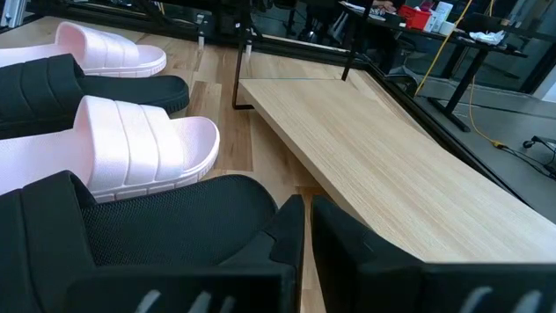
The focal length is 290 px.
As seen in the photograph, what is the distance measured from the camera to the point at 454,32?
246.3cm

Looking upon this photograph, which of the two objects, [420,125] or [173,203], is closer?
[173,203]

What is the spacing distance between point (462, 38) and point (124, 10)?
270.9 centimetres

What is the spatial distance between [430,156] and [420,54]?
3888 mm

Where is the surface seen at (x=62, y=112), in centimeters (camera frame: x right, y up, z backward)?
(-21.8, 4.4, -29.1)

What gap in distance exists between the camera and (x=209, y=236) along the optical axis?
202mm

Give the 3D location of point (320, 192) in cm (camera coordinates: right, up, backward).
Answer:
(4.7, -4.0, -31.3)

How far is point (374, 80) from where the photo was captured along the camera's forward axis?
2.270 ft

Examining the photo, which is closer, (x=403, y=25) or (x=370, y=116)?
(x=370, y=116)

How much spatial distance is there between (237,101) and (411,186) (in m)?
0.281

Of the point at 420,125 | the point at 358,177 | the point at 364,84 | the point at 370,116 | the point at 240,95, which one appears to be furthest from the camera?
the point at 364,84

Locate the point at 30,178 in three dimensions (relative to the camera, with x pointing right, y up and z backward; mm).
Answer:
(-194, -17, -226)

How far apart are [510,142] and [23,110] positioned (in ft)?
11.872

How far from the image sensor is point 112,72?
40.5cm

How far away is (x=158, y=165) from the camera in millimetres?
241

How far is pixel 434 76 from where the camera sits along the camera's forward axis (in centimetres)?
400.8

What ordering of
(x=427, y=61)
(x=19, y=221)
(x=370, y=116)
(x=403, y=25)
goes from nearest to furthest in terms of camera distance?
(x=19, y=221) → (x=370, y=116) → (x=403, y=25) → (x=427, y=61)

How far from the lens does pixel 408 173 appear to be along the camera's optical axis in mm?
294

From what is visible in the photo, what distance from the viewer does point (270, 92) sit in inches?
15.40

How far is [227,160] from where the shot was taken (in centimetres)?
32.7

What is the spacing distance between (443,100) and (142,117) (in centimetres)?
388.6

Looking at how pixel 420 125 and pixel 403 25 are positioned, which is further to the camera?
pixel 403 25

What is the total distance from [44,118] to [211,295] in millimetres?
337
